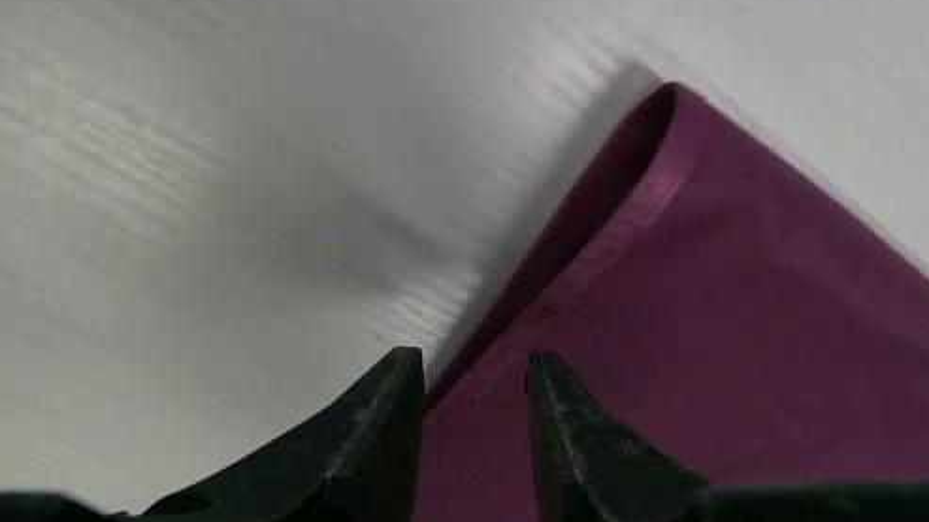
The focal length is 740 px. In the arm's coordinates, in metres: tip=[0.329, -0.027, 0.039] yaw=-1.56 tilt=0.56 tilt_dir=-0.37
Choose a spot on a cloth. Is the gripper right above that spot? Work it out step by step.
Cloth: pixel (720, 302)
Going straight down, the gripper lands at: (453, 315)
Gap right in the picture ≈ 0.066 m
Gap up in the picture ≈ -0.003 m
Picture right, in the arm's axes = (cos(yaw), sin(yaw)) = (cos(-1.56), sin(-1.56)) = (0.011, -1.000)
Picture up, in the arm's axes = (-sin(yaw), cos(yaw)) = (1.000, 0.011)
Move = gap right · picture right + gap up · picture up = 0.066 · (0.011, -1.000) + (-0.003) · (1.000, 0.011) = (-0.002, -0.066) m
Goal = tip + move = (0.329, -0.027) + (-0.002, -0.066) = (0.327, -0.093) m
Length of the move = √((-0.002)² + (-0.066)²) = 0.066 m
Lined up (within 0.02 m)? 0.066 ≥ 0.02, so no
